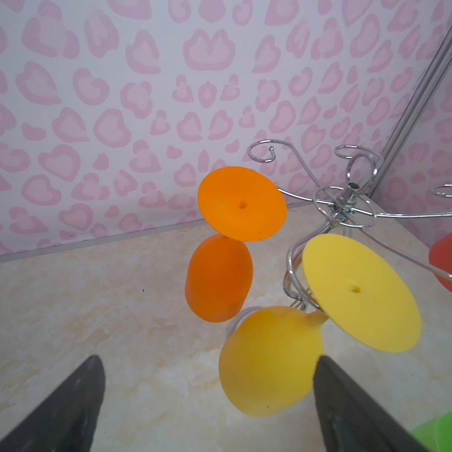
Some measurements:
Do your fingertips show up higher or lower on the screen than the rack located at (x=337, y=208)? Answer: Lower
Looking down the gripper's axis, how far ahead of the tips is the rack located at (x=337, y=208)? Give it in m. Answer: 0.157 m
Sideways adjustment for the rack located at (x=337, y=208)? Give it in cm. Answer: Right by 12.7 cm
